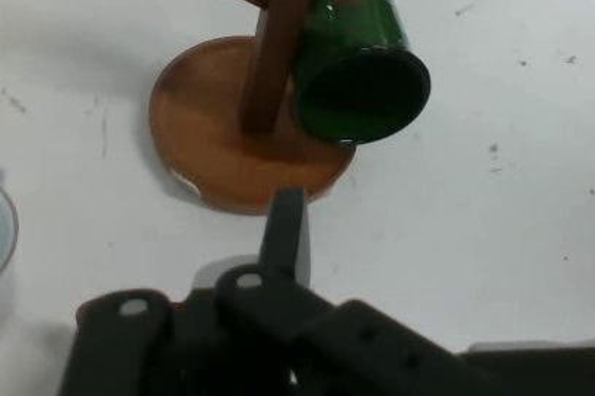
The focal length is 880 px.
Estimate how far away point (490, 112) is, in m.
0.71
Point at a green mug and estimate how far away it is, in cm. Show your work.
Location: (360, 90)
Edge pixels: (300, 51), (429, 87)
Apparent size = √((429 - 300)² + (87 - 51)²) = 134 px
Actual size ≈ 8.6 cm
Distance = focal length × actual size / apparent size = 880 × 8.6 / 134 = 56.5 cm
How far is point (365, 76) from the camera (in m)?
0.60
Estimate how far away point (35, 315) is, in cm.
52.8
